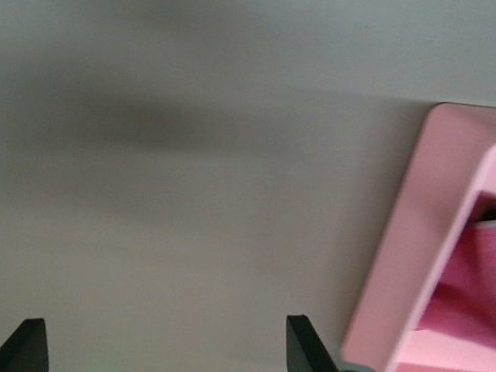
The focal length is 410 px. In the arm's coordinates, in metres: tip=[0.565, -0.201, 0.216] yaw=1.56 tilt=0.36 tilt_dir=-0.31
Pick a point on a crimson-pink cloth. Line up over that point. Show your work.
Crimson-pink cloth: at (490, 285)
Where the gripper would land: (207, 133)
Offset right in the picture ~ 0.231 m
Offset up in the picture ~ -0.097 m
Picture right, in the arm's axes = (cos(yaw), sin(yaw)) = (cos(1.56), sin(1.56)) = (0.011, 1.000)
Picture up, in the arm's axes = (-sin(yaw), cos(yaw)) = (-1.000, 0.011)
Move = offset right * picture right + offset up * picture up = 0.231 * (0.011, 1.000) + (-0.097) * (-1.000, 0.011) = (0.100, 0.230) m
Goal = tip + move = (0.565, -0.201) + (0.100, 0.230) = (0.665, 0.029) m
Distance to move = sqrt(0.100**2 + 0.230**2) = 0.251 m
Lined up to begin with (within 0.02 m)? 0.251 >= 0.02, so no
